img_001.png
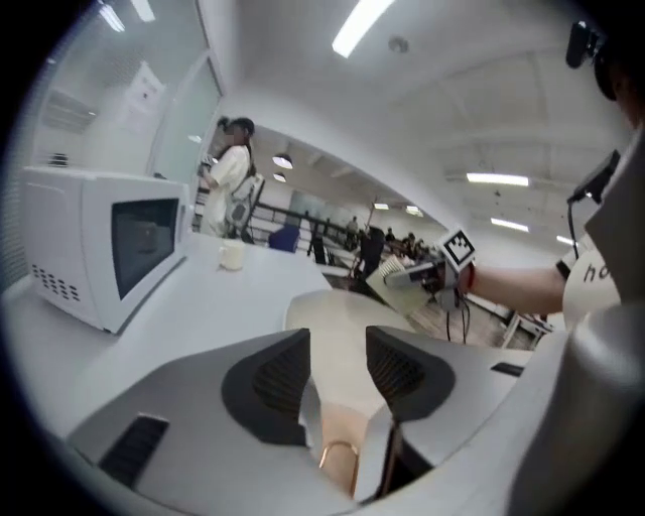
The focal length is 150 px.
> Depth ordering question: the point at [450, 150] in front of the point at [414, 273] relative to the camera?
No.
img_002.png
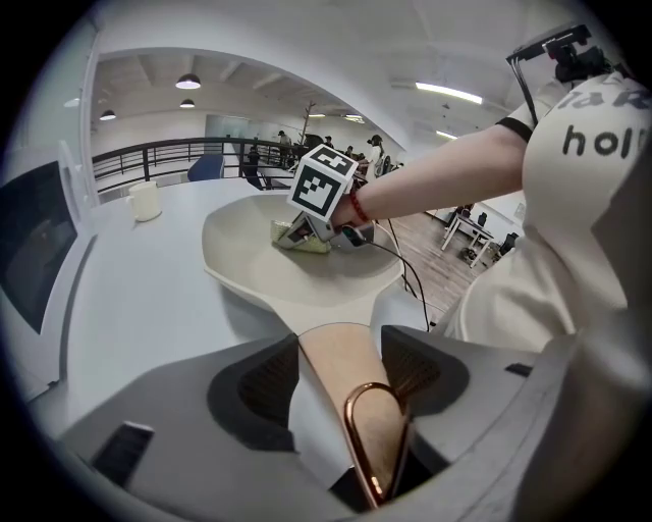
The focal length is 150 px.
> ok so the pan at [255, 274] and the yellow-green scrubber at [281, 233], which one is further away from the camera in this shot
The yellow-green scrubber.
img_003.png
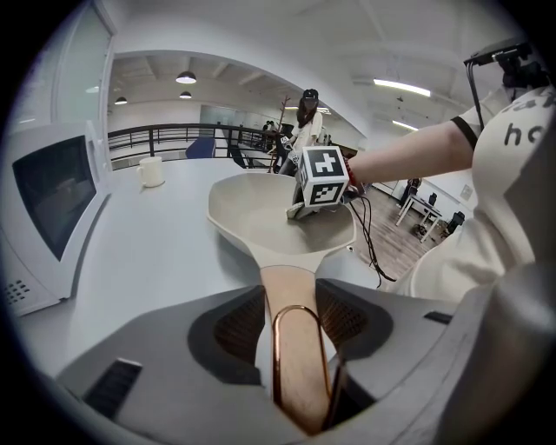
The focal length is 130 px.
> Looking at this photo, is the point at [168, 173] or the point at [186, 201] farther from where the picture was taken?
The point at [168, 173].
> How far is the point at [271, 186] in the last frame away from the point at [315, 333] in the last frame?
0.354 m.
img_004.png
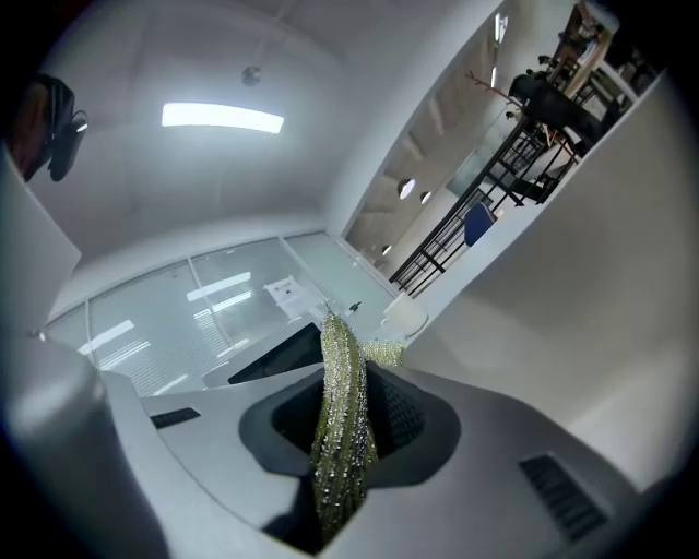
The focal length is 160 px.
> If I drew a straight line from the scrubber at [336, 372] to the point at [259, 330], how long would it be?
1.409 m.
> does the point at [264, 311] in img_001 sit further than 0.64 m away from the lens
No.
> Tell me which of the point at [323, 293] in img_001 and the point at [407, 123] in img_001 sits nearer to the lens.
The point at [323, 293] in img_001.
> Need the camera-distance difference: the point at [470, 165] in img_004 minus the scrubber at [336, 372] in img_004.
3.238 m.
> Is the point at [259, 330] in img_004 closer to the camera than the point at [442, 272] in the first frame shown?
No.
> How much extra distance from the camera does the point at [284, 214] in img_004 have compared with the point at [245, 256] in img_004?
0.855 m.
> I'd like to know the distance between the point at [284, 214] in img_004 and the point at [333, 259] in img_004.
1.129 m.
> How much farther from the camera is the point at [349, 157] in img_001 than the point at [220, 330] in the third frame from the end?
2.371 m.
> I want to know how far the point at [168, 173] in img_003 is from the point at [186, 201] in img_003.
0.293 m.
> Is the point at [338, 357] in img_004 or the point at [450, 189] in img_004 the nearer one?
The point at [338, 357] in img_004.
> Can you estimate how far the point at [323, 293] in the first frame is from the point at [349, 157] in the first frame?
2.858 m.
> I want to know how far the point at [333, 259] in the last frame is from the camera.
2.346 m.
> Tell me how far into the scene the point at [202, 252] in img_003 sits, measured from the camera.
0.219 m.
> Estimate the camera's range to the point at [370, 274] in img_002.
0.257 m.
